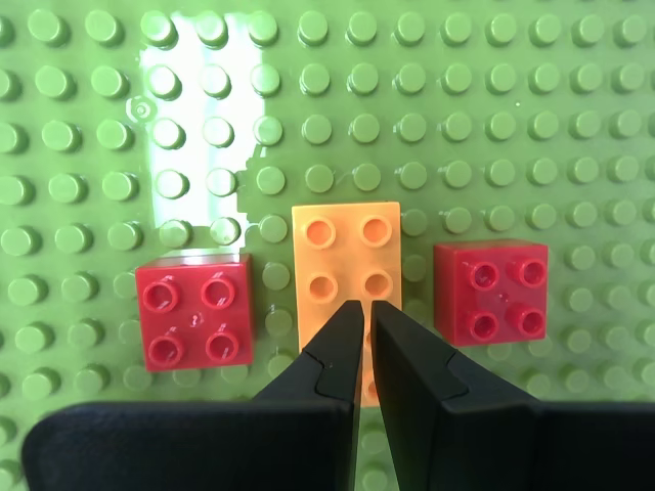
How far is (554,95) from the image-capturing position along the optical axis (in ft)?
0.470

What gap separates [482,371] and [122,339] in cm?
12.0

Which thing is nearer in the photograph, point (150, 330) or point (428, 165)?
point (150, 330)

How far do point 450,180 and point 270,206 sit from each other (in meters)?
0.063

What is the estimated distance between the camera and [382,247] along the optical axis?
0.406ft

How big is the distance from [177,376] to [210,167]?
7.4 cm

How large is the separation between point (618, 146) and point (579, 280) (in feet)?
0.170

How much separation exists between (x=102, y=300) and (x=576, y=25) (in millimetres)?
189

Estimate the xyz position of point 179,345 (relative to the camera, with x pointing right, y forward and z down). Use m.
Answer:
(-0.046, 0.120, 0.030)

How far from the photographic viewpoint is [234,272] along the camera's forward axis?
122mm

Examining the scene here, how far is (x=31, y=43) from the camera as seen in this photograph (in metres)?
0.124

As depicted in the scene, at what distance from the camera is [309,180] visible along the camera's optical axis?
137 mm

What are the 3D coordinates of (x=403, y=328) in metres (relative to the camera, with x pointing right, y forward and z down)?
(0.015, 0.086, 0.018)

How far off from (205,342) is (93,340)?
0.142ft

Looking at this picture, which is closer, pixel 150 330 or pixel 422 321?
pixel 150 330

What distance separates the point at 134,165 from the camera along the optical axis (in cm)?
13.3

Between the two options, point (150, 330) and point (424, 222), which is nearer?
point (150, 330)

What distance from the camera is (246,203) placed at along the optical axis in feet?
0.452

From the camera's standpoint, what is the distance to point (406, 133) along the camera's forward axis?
0.451 feet

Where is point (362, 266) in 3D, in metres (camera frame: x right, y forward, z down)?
(0.009, 0.124, 0.006)

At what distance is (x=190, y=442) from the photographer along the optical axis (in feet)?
0.115
